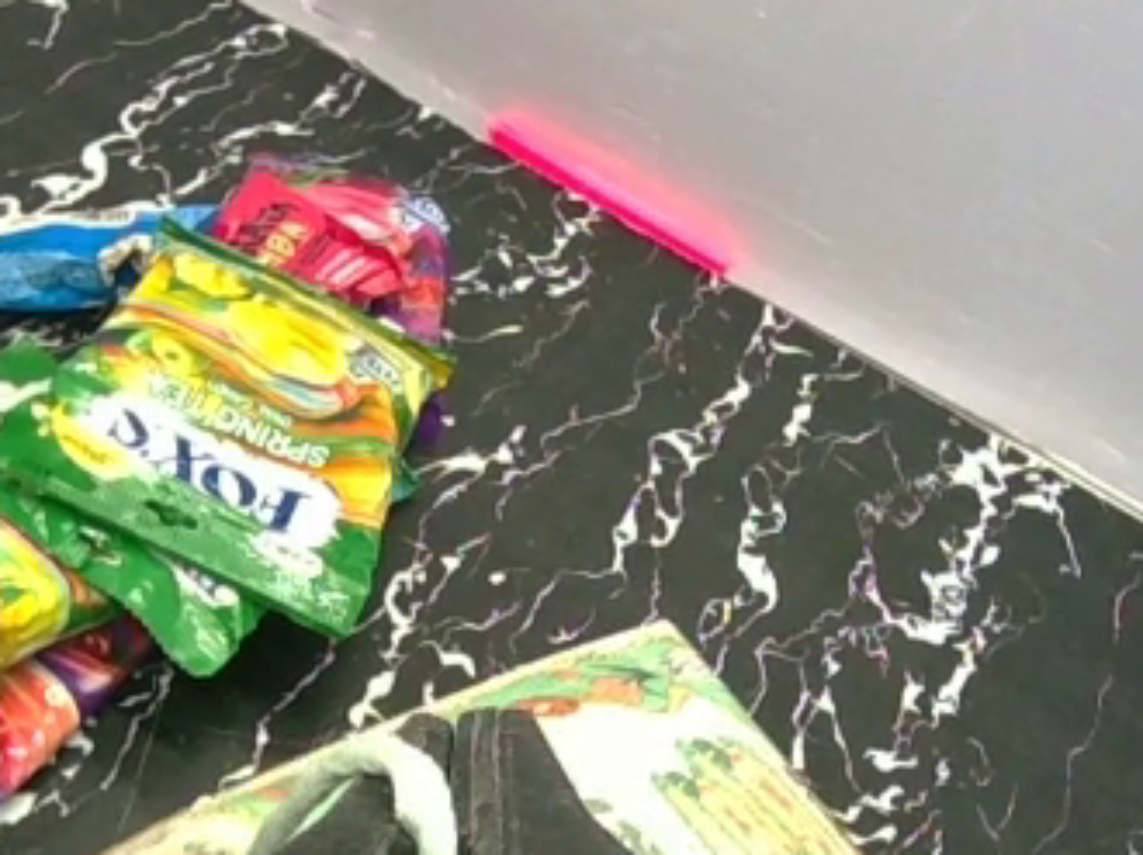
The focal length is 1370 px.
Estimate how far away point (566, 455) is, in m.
0.634
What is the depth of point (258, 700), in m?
0.520
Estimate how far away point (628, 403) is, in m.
0.664
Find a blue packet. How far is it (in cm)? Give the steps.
Pixel: (19, 264)
Edges: (72, 216), (77, 306)
Apparent size = √((77 − 72)² + (306 − 216)²) = 90 px
Physical size ≈ 4.0 cm
Distance = focal length × physical size / apparent size = 1370 × 4.0 / 90 = 60.9 cm
